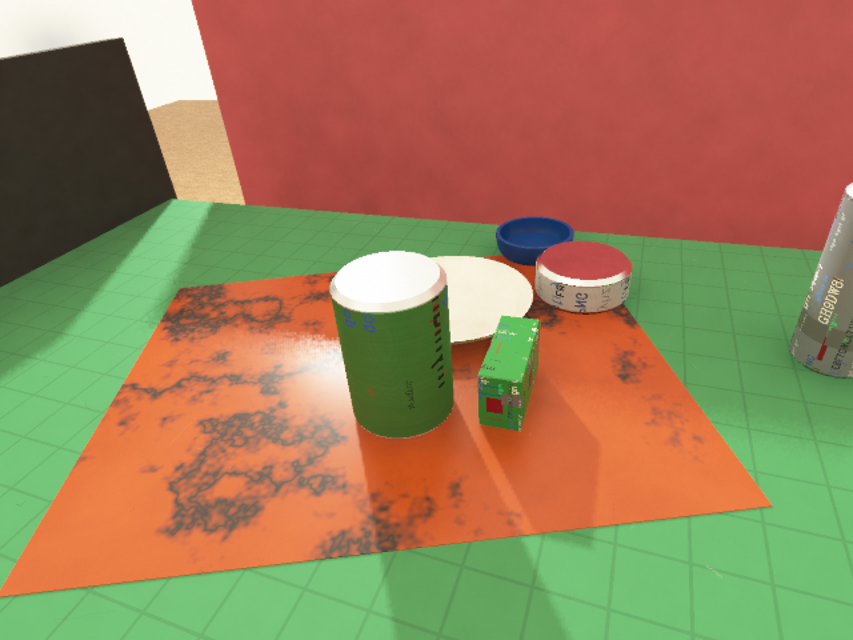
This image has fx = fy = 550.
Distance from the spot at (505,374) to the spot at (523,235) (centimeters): 29.8
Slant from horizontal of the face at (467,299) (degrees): 0
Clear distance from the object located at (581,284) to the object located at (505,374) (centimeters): 8.0
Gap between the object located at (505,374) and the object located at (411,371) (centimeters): 2.1
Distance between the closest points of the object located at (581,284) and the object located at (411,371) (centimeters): 13.9
